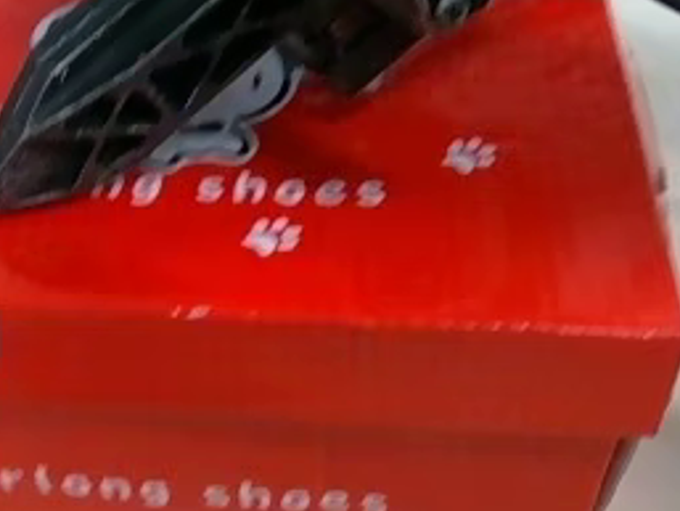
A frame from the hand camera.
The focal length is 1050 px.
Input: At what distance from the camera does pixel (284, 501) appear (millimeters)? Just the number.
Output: 219
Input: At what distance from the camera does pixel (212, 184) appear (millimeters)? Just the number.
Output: 206
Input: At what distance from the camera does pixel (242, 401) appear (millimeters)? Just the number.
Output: 194
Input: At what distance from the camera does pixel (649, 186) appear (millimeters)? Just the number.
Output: 208
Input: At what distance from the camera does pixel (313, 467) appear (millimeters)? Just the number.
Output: 209
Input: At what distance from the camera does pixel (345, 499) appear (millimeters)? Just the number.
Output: 217
